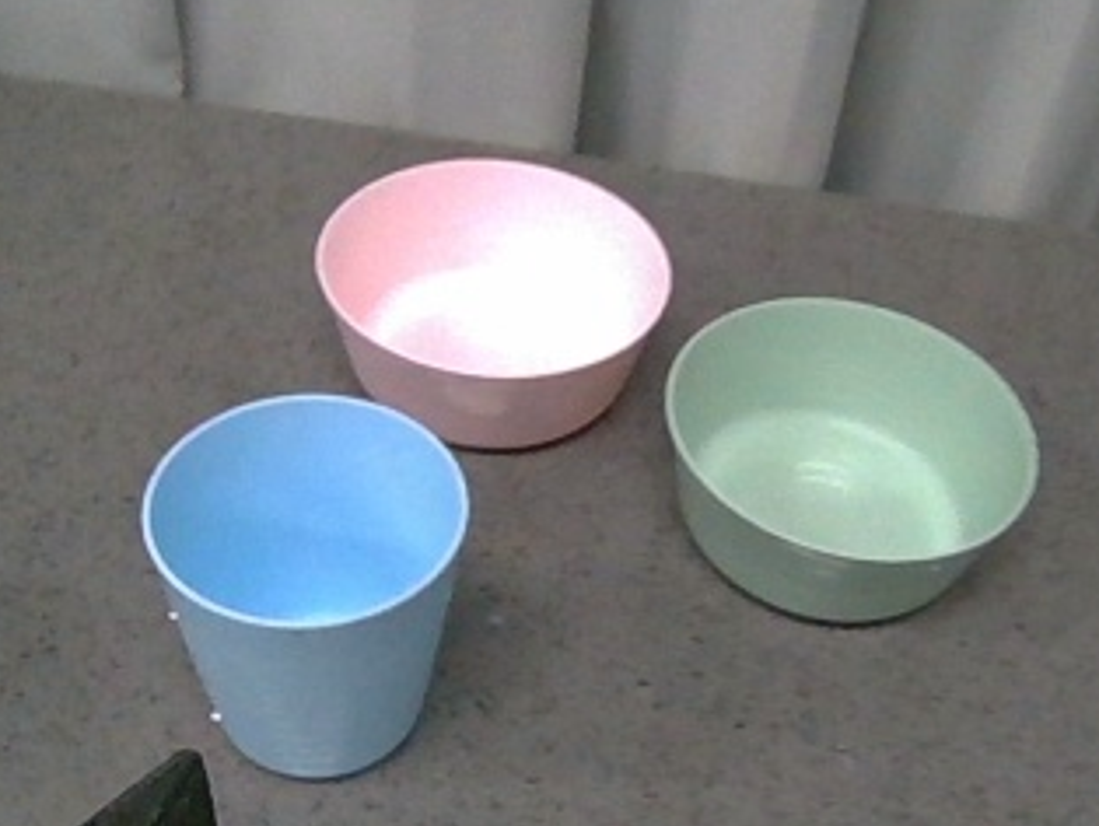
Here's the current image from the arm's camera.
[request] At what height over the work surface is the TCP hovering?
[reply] The drop is 9.8 inches.
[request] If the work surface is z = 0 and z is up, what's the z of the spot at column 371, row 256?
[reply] It's 1.1 inches up.
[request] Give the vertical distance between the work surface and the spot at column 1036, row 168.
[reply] It's 0.9 inches up.
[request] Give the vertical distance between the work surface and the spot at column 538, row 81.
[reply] It's 1.3 inches up.
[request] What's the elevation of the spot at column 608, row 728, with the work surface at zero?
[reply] It's 0.0 inches up.
